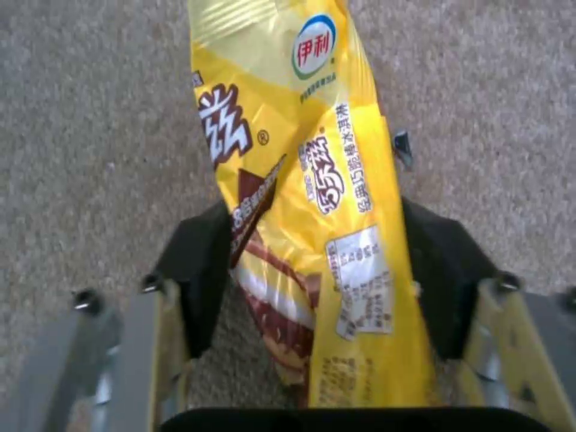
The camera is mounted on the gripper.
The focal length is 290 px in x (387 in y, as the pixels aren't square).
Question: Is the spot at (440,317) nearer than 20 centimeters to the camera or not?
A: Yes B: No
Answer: A

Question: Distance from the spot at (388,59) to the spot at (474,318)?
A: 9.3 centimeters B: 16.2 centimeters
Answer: A

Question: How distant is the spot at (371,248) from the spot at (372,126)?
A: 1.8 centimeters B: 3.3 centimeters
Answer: B

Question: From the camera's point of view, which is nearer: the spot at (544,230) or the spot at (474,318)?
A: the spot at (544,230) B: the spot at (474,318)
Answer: B

